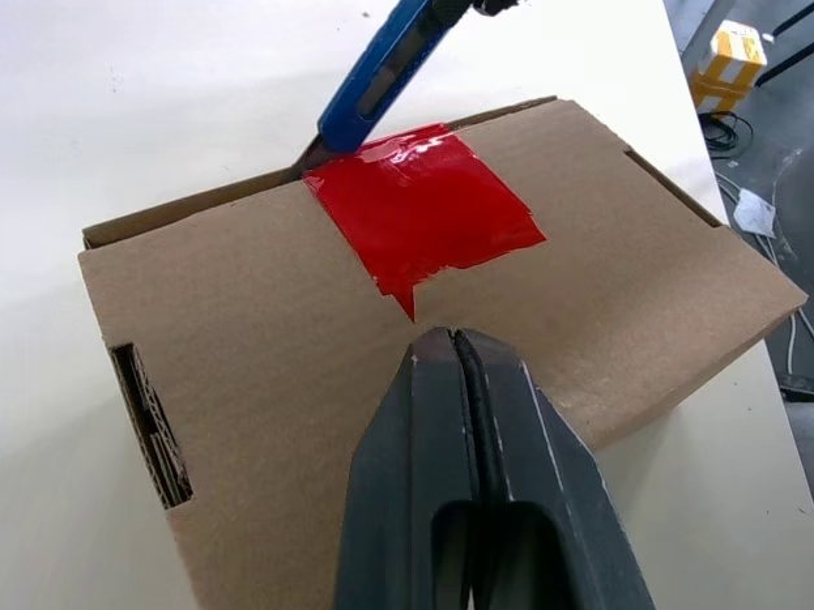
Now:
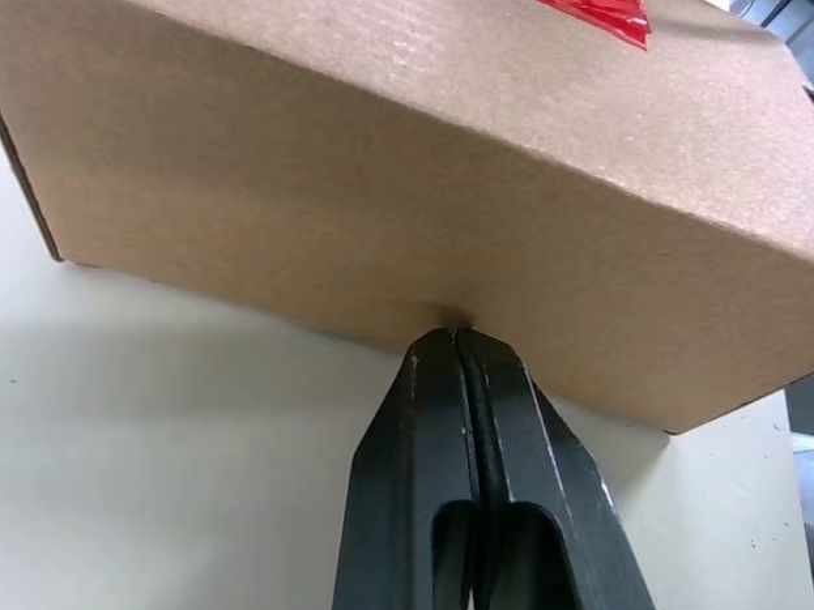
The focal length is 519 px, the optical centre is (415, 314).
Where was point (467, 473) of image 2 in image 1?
on the gripper
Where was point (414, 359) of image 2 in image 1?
on the gripper
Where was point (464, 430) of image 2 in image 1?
on the gripper
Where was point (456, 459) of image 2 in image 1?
on the gripper
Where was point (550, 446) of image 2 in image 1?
on the gripper
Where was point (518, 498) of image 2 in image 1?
on the gripper
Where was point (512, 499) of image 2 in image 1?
on the gripper
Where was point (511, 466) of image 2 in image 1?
on the gripper
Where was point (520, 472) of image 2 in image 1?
on the gripper
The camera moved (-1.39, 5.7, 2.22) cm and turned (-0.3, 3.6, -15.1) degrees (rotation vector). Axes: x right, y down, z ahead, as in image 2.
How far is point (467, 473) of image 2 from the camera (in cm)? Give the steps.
Match in image 1: it moves with the camera, so can't triangulate
Depth ≈ 6.0 cm
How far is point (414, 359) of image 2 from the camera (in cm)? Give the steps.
Match in image 1: it moves with the camera, so can't triangulate
Depth ≈ 7.7 cm
